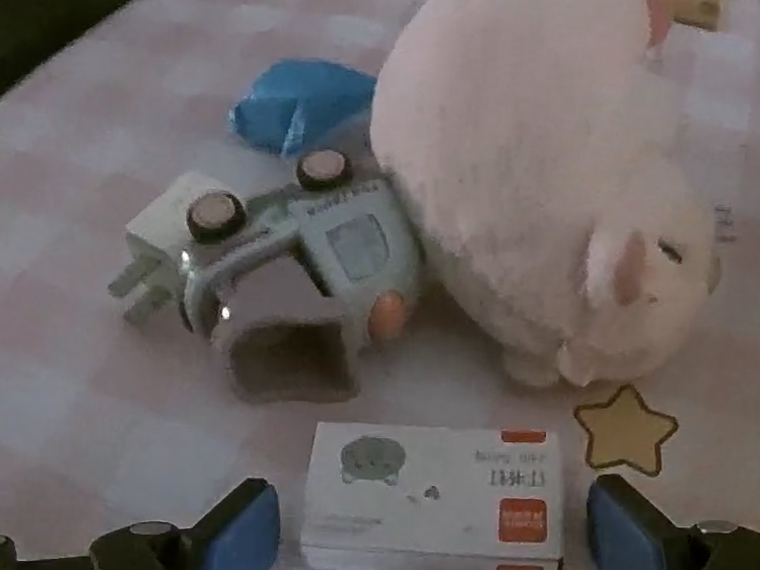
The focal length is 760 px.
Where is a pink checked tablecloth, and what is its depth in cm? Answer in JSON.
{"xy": [27, 422], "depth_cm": 18.5}
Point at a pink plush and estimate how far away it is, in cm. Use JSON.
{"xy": [535, 209], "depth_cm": 16.4}
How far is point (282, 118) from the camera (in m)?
0.241
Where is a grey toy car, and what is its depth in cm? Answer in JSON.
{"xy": [301, 270], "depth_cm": 17.2}
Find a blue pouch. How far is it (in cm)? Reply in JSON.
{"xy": [301, 102], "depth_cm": 23.7}
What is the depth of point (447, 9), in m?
0.181
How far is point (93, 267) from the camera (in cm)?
22.4
